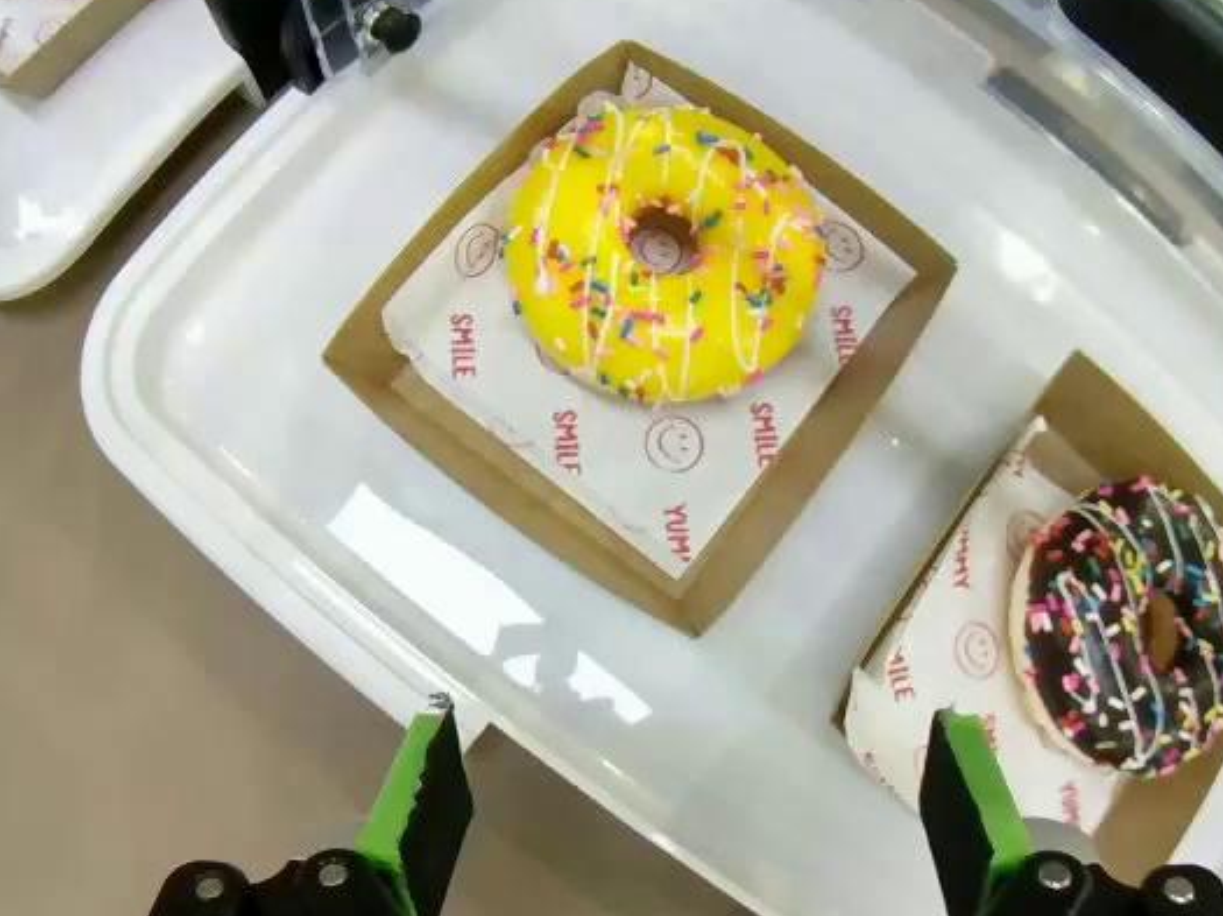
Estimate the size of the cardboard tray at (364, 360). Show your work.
Physical size: about 13.5 cm
Endpoints: (462, 184), (833, 463)
Apparent size = sqrt((833 - 462)^2 + (463 - 184)^2) = 464 px
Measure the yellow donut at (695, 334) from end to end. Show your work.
Physical size: about 9.1 cm
Endpoints: (522, 184), (803, 325)
Apparent size = sqrt((803 - 522)^2 + (325 - 184)^2) = 314 px
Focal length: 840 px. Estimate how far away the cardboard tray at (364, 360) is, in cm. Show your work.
Depth = focal length * physical size / apparent size = 840 * 13.5 / 464 = 24.4 cm
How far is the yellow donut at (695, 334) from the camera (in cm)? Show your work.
Depth = focal length * physical size / apparent size = 840 * 9.1 / 314 = 24.3 cm
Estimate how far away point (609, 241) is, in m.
0.228
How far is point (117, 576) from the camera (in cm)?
23.4
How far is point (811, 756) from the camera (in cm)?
24.2
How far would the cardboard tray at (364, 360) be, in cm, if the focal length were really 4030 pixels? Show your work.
Depth = focal length * physical size / apparent size = 4030 * 13.5 / 464 = 117.3 cm
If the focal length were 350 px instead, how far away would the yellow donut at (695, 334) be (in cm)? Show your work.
Depth = focal length * physical size / apparent size = 350 * 9.1 / 314 = 10.1 cm
